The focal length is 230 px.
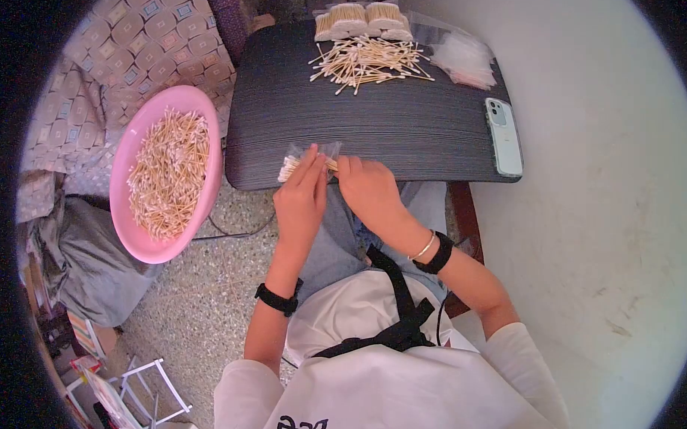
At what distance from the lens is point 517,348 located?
0.593 ft

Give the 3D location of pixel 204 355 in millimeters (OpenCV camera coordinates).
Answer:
(-699, 663, 797)

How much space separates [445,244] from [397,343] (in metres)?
0.177

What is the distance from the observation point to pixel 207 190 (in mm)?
311

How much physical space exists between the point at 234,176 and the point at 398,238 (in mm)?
282

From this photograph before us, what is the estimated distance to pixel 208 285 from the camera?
2.692 feet

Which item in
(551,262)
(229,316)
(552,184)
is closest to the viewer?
(552,184)

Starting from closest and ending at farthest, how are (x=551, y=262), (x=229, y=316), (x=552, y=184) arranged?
(x=552, y=184), (x=551, y=262), (x=229, y=316)

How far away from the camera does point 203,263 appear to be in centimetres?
82.5

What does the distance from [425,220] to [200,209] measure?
1.352 feet

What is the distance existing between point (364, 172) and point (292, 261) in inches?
6.15

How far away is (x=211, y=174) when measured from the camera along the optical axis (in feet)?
1.025

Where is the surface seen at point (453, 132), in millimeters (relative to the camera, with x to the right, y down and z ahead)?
(196, -152, 360)

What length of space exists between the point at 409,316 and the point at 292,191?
0.896 feet

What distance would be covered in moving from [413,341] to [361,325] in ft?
0.303

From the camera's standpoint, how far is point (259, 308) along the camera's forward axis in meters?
0.310

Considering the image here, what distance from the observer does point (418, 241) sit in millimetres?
280

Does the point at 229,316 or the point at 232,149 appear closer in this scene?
the point at 232,149

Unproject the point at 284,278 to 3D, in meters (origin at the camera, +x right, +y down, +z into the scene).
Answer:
(-0.085, 0.089, 0.308)

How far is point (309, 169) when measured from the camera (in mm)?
303

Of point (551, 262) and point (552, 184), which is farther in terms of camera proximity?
point (551, 262)

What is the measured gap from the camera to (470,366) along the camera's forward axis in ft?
0.637
